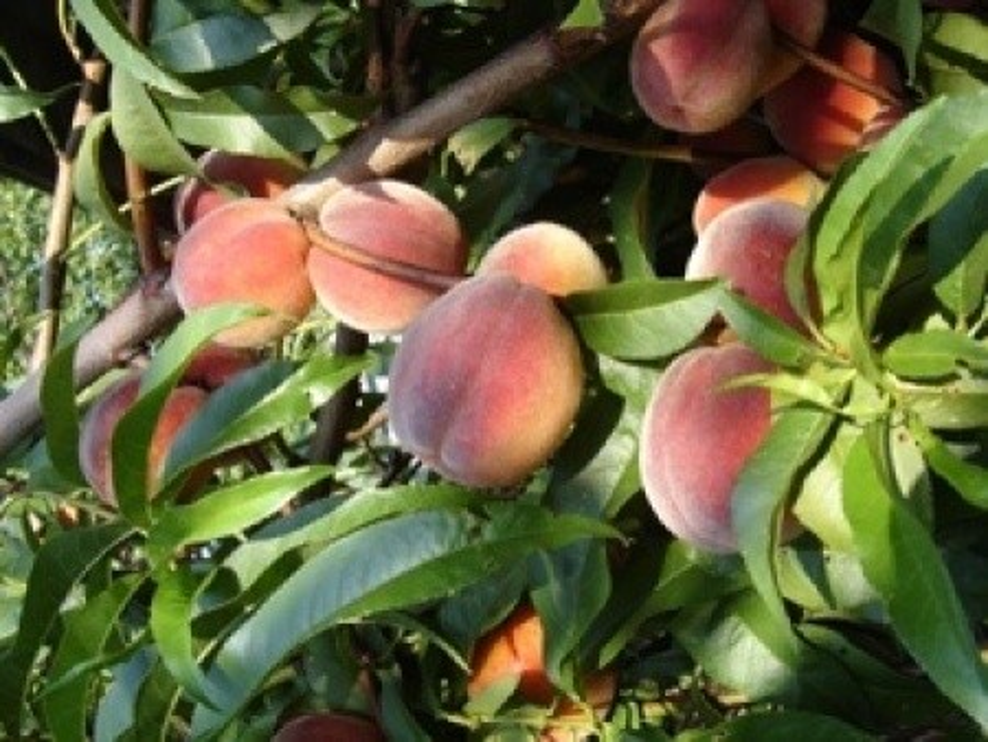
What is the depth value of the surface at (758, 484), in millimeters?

~768 millimeters

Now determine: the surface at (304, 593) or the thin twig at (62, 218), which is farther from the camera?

the thin twig at (62, 218)

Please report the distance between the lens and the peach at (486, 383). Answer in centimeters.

~86 centimeters

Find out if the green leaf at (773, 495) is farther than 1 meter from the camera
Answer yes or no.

no

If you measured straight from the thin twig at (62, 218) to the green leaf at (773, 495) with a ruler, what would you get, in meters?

~0.46 meters

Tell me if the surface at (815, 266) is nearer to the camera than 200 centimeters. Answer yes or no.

yes

